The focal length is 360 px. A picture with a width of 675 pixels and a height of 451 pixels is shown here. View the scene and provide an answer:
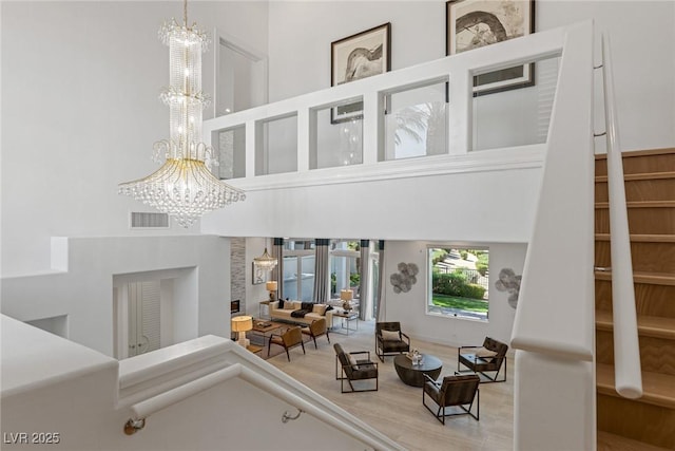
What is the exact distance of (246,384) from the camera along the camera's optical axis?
143 centimetres

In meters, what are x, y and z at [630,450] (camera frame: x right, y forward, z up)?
(0.97, 1.21, -0.75)

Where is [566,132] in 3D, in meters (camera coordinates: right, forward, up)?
(0.71, 1.13, 0.29)

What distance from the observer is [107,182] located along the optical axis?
4105mm

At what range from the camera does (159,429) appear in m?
1.10

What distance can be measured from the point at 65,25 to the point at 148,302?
4.50 meters

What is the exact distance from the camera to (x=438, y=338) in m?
9.83

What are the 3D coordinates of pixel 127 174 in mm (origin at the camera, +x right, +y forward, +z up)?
(-2479, 4293, 597)

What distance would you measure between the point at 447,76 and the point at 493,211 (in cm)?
117

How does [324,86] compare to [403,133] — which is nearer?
[403,133]

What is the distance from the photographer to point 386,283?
35.1 ft

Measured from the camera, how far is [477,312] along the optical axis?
9398 millimetres

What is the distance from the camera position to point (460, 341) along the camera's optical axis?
31.2 feet

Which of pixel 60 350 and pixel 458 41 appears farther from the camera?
pixel 458 41

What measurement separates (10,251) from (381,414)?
5.56 m

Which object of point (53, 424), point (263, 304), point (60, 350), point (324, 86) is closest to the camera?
point (53, 424)

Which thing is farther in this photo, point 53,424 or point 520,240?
point 520,240

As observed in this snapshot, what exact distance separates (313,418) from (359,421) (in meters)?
0.25

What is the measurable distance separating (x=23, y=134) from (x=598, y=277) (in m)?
4.67

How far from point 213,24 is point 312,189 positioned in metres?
3.38

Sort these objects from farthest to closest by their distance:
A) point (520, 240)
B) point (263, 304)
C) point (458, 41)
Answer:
point (263, 304) → point (458, 41) → point (520, 240)

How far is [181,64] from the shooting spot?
2.92 metres

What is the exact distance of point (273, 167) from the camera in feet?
13.8
